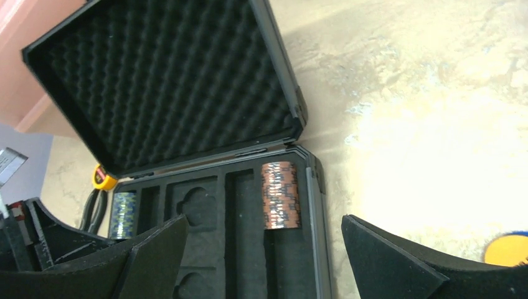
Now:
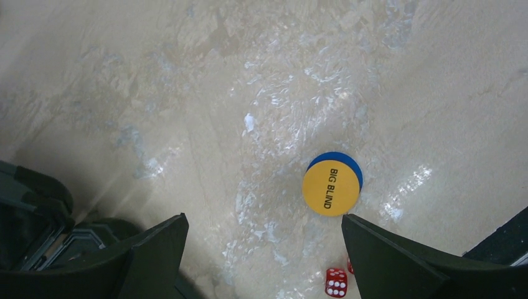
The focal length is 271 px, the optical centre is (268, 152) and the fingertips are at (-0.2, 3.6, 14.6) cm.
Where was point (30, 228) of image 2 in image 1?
[273, 126]
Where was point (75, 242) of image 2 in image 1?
[293, 154]
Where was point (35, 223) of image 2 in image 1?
[277, 125]
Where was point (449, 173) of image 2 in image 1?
out of view
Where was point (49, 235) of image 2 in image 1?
[282, 138]
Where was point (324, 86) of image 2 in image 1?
out of view
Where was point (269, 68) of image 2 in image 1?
out of view
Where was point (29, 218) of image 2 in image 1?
[276, 120]
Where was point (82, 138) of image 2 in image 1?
[327, 92]
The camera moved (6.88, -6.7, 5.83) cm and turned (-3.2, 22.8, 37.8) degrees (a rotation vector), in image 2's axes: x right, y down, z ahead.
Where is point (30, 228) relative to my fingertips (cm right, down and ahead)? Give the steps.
Same point in image 1: (273, 126)
Lens distortion: small
With the camera's turn undone = (273, 126) rotated by (3.2, -22.8, -37.8) degrees = (143, 148)
Disparity in x = 143 - 30 = 113 px
Pixels from centre = 143 - 268 = -125 px
Depth = (focal length * move right - pixels from centre * move ahead) / disparity = (271 * 6.88 - (-125) * 5.83) / 113 = (1864.48 - (-728.75)) / 113 = 2593.23 / 113 = 22.9 cm
Right of the camera: about -20.4 cm
Down from the camera: about 6.5 cm
Offset = (right, down, depth) - fingertips = (-20.4, 6.5, 22.9) - (-0.2, 3.6, 14.6) = (-20.2, 2.9, 8.3) cm
If I closed now, would that point be between the fingertips? no
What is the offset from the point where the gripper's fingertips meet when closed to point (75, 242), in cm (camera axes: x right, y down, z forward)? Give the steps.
Same point in image 1: (293, 154)
Lens distortion: small
With the camera's turn undone = (293, 154) rotated by (3.2, -22.8, -37.8) degrees = (181, 159)
Disparity in x = 181 - 75 = 106 px
Pixels from centre = 181 - 268 = -87 px
Depth = (focal length * move right - pixels from centre * move ahead) / disparity = (271 * 6.88 - (-87) * 5.83) / 106 = (1864.48 - (-507.21)) / 106 = 2371.69 / 106 = 22.4 cm
Right of the camera: about -16.2 cm
Down from the camera: about 7.5 cm
Offset = (right, down, depth) - fingertips = (-16.2, 7.5, 22.4) - (-0.2, 3.6, 14.6) = (-16.0, 3.9, 7.8) cm
If I closed now, would that point be between the fingertips? no
